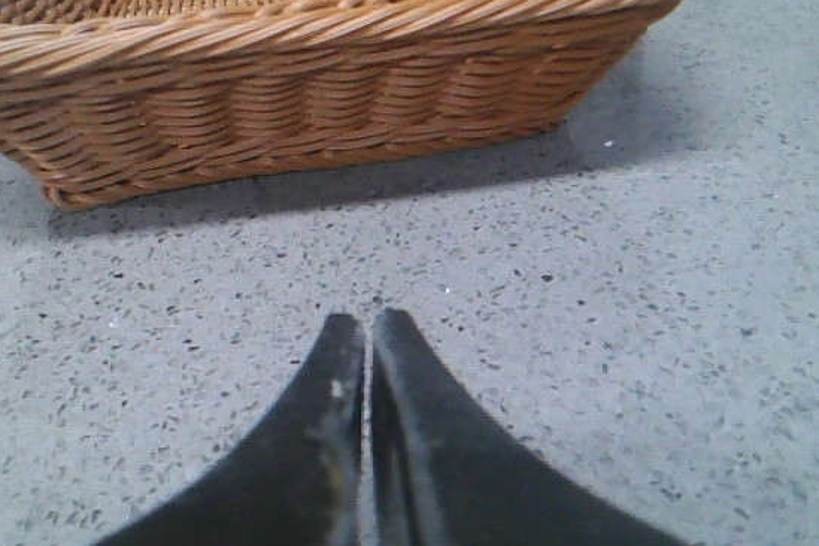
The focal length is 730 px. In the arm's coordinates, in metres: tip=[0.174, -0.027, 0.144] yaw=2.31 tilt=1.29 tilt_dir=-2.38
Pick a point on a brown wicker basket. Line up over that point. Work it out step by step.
Brown wicker basket: pixel (143, 27)
Where the gripper would land: (368, 541)
Gap right in the image: about -0.052 m
Gap up in the image: about 0.093 m
Image right, in the arm's axes = (cos(yaw), sin(yaw)) = (cos(2.31), sin(2.31)) = (-0.674, 0.739)
Image up, in the arm's axes = (-sin(yaw), cos(yaw)) = (-0.739, -0.674)
Move = gap right * image right + gap up * image up = -0.052 * (-0.674, 0.739) + 0.093 * (-0.739, -0.674) = (-0.034, -0.101) m
New position = tip + move = (0.174, -0.027) + (-0.034, -0.101) = (0.140, -0.128) m
Length of the move = sqrt((-0.034)^2 + (-0.101)^2) = 0.107 m
Already lined up (within 0.02 m)? 0.107 >= 0.02, so no
